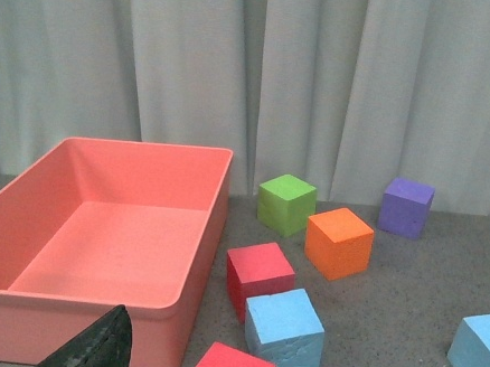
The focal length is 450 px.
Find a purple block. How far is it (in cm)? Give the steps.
Position in the image: (406, 198)
Edge pixels: (397, 234), (412, 182)
Apparent size = √((412 − 397)² + (234 − 182)²) = 54 px
Real size ≈ 7.9 cm
Distance from the camera = focal length × real size ÷ apparent size = 450 × 7.9 ÷ 54 = 65.8 cm
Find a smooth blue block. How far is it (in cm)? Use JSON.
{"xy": [282, 325], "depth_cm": 41.0}
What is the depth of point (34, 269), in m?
0.544
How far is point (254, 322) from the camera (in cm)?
41.3
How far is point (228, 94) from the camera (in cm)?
64.3
